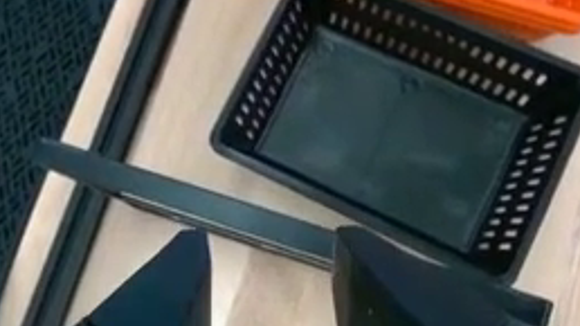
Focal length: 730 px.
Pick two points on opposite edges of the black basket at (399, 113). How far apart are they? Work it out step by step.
Actual span ≈ 15.6 cm
Opposite edges: (255, 52), (556, 183)
Span in the image = √((556 - 255)² + (183 - 52)²) = 328 px
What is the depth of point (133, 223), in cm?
46.3
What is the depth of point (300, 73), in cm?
42.0
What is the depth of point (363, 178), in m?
0.406
